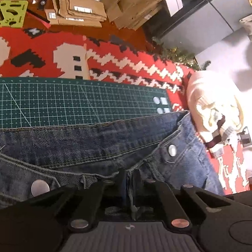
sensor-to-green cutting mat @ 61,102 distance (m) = 0.182
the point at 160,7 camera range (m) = 1.038
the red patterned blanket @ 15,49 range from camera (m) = 0.167
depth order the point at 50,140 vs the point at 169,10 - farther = point at 169,10
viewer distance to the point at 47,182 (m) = 0.134
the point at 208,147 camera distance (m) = 0.329
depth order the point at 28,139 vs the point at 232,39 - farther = point at 232,39
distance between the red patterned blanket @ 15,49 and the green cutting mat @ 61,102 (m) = 0.098
